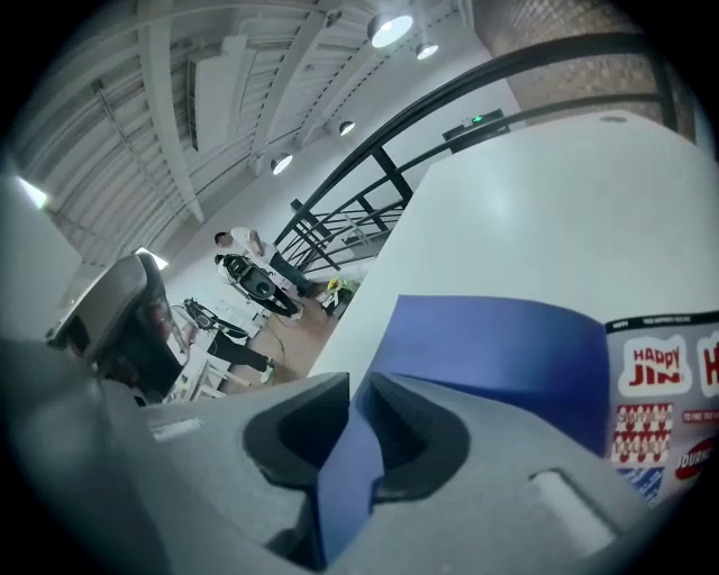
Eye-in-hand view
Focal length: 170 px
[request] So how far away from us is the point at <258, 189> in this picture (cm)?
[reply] 361.3 centimeters.
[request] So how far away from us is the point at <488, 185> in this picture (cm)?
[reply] 20.4 centimeters.
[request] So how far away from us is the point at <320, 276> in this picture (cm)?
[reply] 260.4 centimeters.
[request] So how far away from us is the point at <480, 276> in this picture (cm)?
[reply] 13.7 centimeters.
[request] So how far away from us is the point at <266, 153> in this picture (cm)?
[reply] 354.7 centimeters.
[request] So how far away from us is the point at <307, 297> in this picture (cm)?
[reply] 293.3 centimeters.
